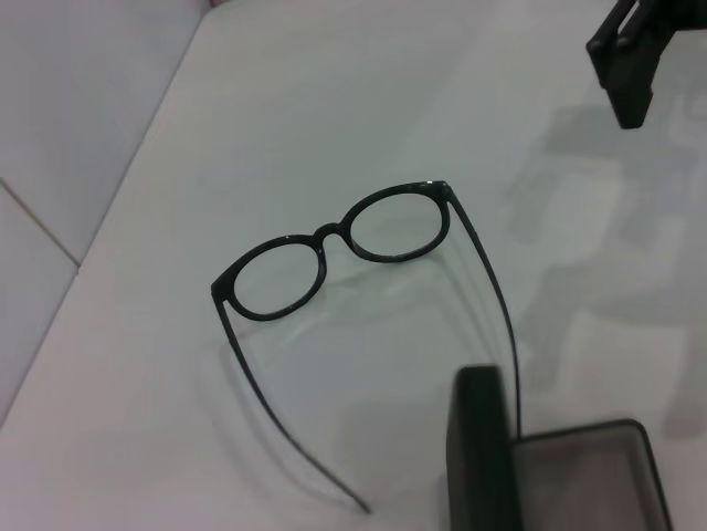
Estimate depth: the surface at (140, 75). 58.3 centimeters
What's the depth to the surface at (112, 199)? 52.3 centimeters
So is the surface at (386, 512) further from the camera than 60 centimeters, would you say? no
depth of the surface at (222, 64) 61.9 centimeters
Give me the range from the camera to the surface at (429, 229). 40.5 centimeters
